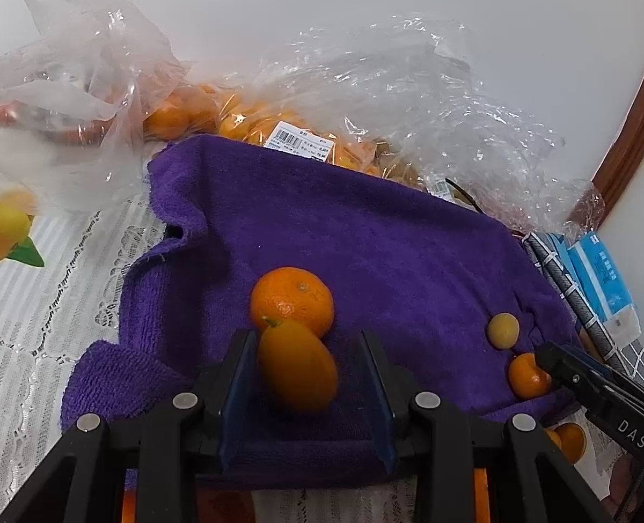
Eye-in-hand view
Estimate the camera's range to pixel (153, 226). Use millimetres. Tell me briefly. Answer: Measured from the camera, pixel (153, 226) is 187 mm away.
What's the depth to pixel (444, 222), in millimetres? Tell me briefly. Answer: Pixel (444, 222) appears at a camera distance of 308 mm.
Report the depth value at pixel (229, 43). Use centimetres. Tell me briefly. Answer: The camera sees pixel (229, 43) at a depth of 29.6 cm.
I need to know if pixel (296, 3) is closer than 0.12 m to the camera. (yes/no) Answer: No
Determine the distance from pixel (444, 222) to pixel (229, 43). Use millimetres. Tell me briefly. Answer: The estimated distance from pixel (229, 43) to pixel (444, 222) is 299 mm.
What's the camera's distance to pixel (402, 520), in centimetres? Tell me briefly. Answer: Looking through the camera, pixel (402, 520) is about 11.8 cm away.
